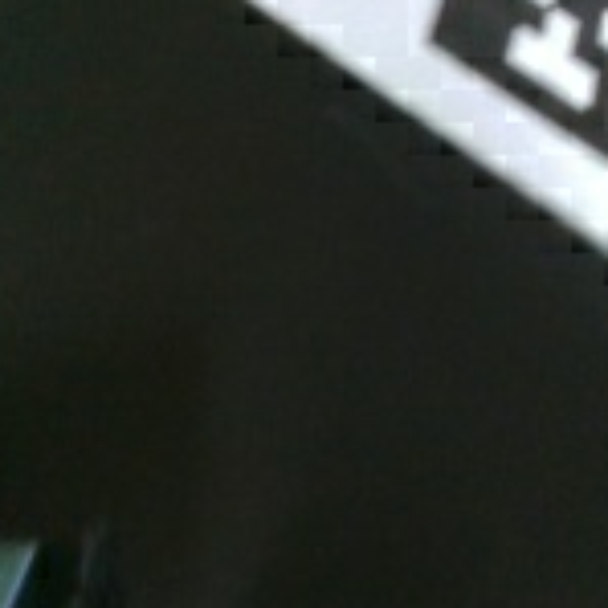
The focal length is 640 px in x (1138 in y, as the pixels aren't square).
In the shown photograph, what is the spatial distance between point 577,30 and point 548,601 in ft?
0.24

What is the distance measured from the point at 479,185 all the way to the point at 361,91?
2.7cm

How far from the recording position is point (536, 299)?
0.407 ft

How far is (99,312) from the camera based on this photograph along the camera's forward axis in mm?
122

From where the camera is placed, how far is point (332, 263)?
0.12 meters

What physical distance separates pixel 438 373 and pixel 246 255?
0.128ft

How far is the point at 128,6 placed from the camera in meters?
0.14

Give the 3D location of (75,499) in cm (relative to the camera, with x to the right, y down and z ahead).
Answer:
(-3.8, 1.8, 11.3)

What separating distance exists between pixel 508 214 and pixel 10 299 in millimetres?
96

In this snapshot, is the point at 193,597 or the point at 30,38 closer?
the point at 193,597

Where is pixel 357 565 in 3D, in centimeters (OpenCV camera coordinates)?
(0.9, 2.5, 11.0)

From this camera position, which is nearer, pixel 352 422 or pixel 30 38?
pixel 352 422

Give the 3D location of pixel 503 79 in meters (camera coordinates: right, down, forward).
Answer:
(0.044, -0.028, 0.138)

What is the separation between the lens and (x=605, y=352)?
121 millimetres

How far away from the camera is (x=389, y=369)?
0.393ft

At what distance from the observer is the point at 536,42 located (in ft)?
0.46

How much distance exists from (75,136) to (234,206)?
3.3 centimetres

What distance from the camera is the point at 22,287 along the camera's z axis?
123 millimetres

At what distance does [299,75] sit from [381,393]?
0.145 feet

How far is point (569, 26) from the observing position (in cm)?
14.2
